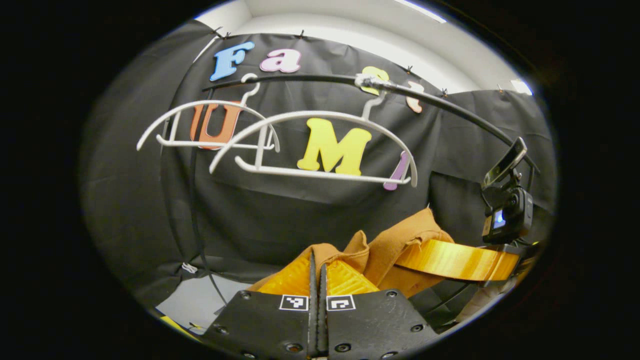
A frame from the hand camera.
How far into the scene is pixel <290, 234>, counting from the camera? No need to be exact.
81 cm
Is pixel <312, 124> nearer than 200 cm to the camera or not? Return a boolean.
true
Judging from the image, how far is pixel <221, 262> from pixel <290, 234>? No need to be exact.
60 cm
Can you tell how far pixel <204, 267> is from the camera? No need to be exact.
76 cm
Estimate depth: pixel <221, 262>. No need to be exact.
81 cm
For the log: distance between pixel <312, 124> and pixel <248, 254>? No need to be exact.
90 cm
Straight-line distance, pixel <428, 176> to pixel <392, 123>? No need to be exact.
44 cm
